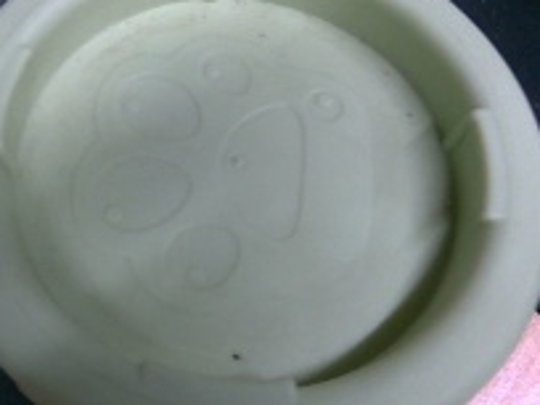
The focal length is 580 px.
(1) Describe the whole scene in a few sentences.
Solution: A pale greenish, round, plastic-looking object with a thick rim fills most of the view, and its recessed surface carries a molded design of ovals, small circles and a larger rounded shape. Dark areas show at some of the corners, and a patch of pink is visible at the lower right. The image is somewhat blurry, with a few small dark specks on the object.
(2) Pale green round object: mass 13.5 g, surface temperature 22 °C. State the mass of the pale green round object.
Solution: The pale green round object has a mass of 13.5 g.
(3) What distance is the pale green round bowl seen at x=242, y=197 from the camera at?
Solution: ~7.4 centimeters
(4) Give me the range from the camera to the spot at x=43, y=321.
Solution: ~6.0 centimeters
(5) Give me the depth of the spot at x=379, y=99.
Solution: ~8.2 centimeters
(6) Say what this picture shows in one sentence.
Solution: A close view of a pale green round object with a raised rim and a recessed face covered in faint raised oval and rounded outlines.
